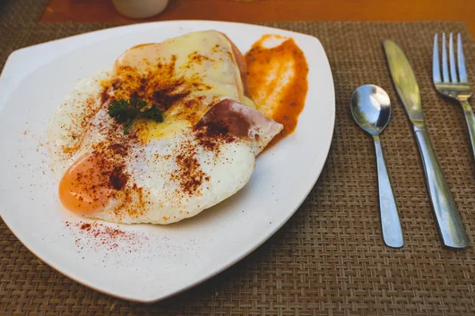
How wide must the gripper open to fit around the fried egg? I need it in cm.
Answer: 12.4 centimetres
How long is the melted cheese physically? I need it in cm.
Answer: 9.7 centimetres
